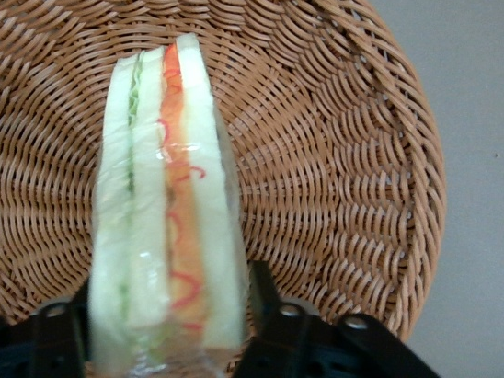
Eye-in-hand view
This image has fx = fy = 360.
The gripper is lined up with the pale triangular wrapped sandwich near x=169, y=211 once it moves 0.1 in to the left and 1.6 in up.
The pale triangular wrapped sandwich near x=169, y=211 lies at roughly 5.1 in from the camera.
